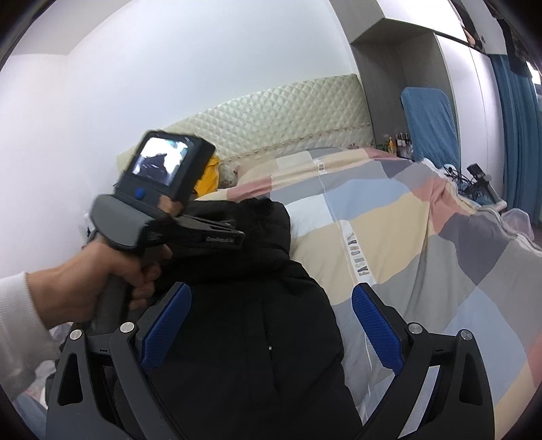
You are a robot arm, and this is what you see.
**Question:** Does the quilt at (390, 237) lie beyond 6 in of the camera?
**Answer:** yes

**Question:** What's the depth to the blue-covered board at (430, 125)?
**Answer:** about 0.680 m

